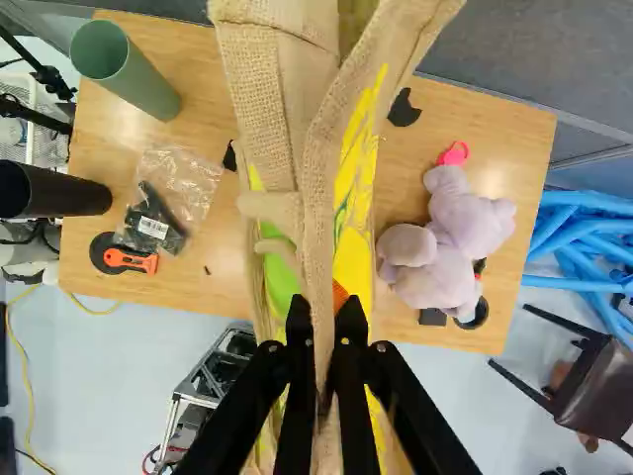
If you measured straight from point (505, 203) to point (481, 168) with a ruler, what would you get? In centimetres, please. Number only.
16.6

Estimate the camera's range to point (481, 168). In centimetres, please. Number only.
54.8

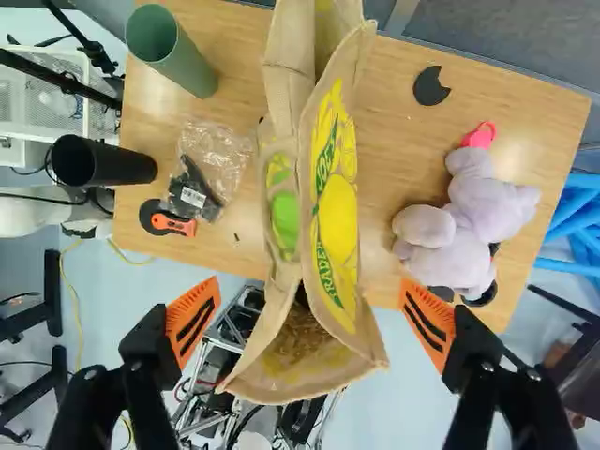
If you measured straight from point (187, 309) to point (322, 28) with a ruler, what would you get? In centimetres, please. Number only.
34.8

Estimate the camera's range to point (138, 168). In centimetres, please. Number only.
47.5

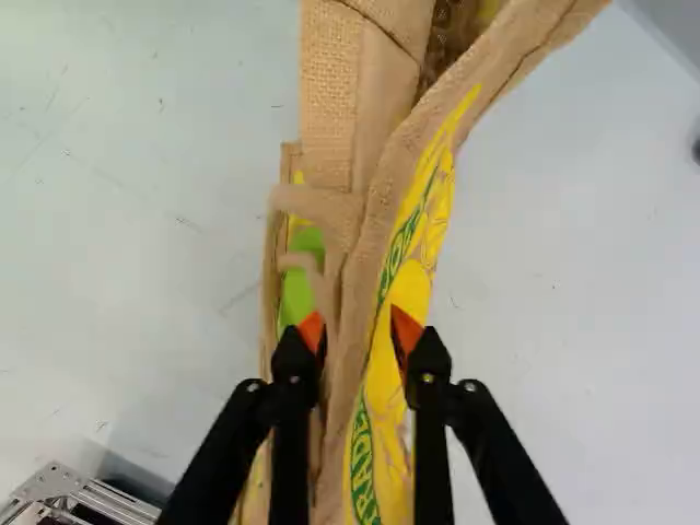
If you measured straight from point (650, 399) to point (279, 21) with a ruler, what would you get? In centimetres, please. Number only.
84.2

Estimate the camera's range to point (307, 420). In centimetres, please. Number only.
11.2

